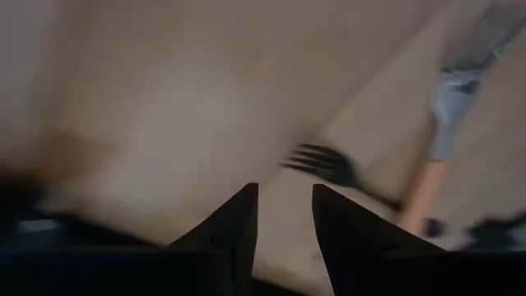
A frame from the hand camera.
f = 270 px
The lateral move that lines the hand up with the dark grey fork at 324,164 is 3.0 cm right.
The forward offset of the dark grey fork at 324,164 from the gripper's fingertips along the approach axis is 7.1 cm.
